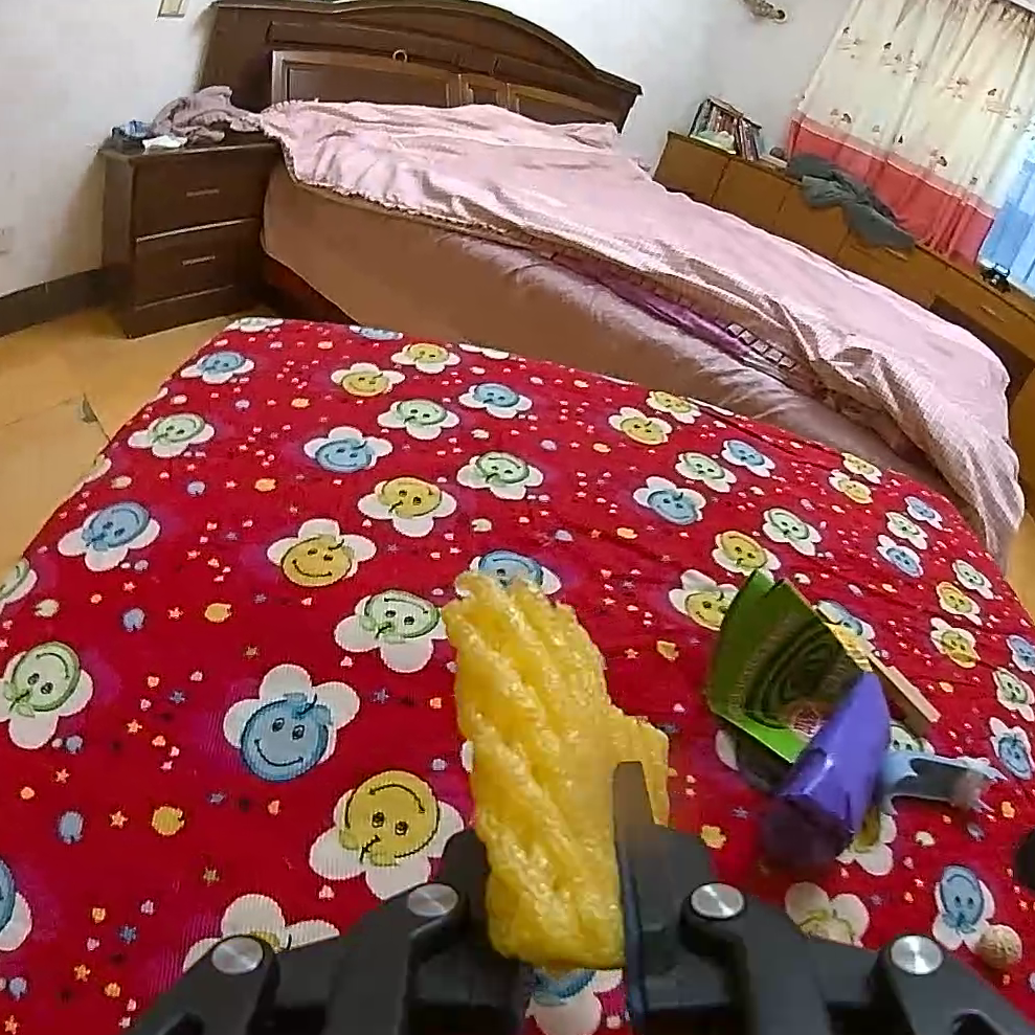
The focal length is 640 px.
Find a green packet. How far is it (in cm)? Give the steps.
Position in the image: (781, 669)
Endpoints: (728, 723), (815, 611)
Size in pixels = sqrt((815 - 728)^2 + (723 - 611)^2) = 142 px
Real size ≈ 5.1 cm
Distance = focal length * real size / size in pixels = 640 * 5.1 / 142 = 23.0 cm
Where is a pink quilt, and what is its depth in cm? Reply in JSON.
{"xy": [478, 167], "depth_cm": 133.5}
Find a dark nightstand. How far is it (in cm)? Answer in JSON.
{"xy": [182, 216], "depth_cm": 115.7}
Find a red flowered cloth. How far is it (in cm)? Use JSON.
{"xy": [194, 730], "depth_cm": 16.1}
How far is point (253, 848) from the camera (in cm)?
14.5
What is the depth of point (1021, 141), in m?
2.024
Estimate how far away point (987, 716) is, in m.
0.281
